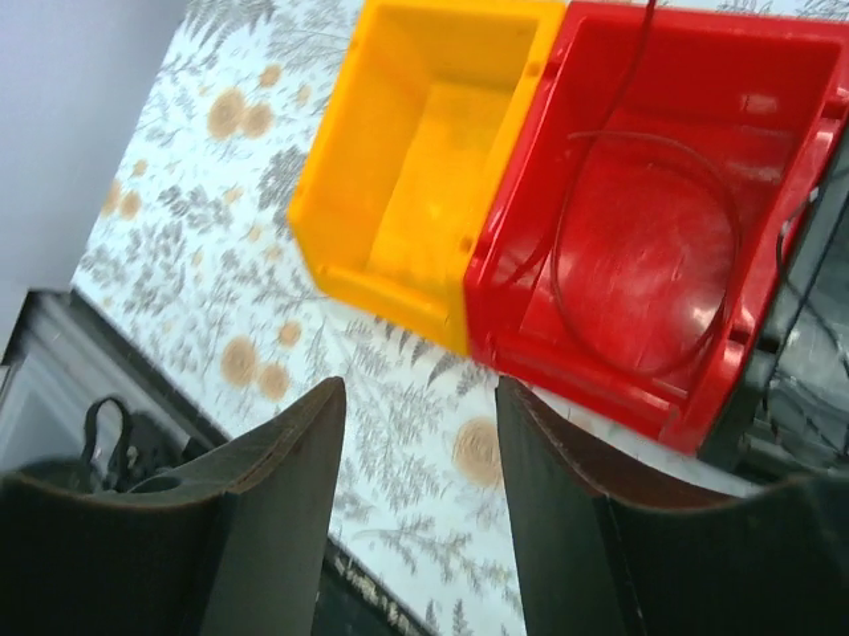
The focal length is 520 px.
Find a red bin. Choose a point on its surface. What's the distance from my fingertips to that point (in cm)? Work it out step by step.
Where the fingertips would meet: pixel (420, 391), depth ≈ 14.9 cm
Red bin: pixel (726, 122), depth ≈ 26.4 cm
Ahead = object depth - fingertip depth = 26.4 - 14.9 = 11.5 cm
Right of the fingertips ≈ 15.6 cm
Down from the fingertips ≈ -12.2 cm
Total distance = √(ahead² + right² + down²) = √(11.5² + 15.6² + (-12.2)²) = 22.9 cm
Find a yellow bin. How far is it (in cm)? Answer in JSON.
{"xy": [438, 80], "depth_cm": 35.1}
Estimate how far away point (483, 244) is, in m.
0.246
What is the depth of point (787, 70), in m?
0.209
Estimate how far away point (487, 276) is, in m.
0.249
